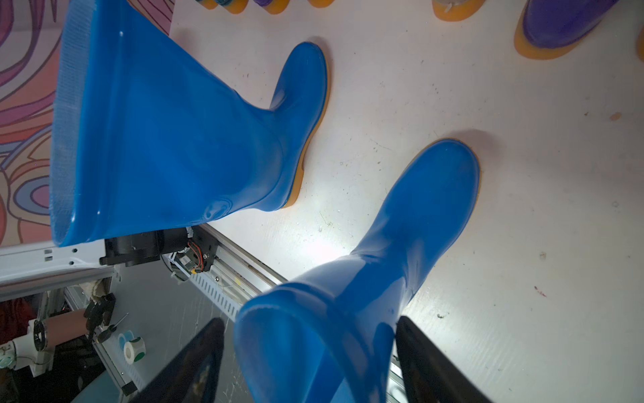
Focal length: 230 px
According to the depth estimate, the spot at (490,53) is 260 mm from the camera.
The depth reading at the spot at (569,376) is 228 mm.
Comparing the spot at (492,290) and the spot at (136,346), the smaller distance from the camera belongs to the spot at (492,290).
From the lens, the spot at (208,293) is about 486 mm away.
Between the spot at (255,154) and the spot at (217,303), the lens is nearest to the spot at (255,154).
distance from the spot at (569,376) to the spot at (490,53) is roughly 330 mm
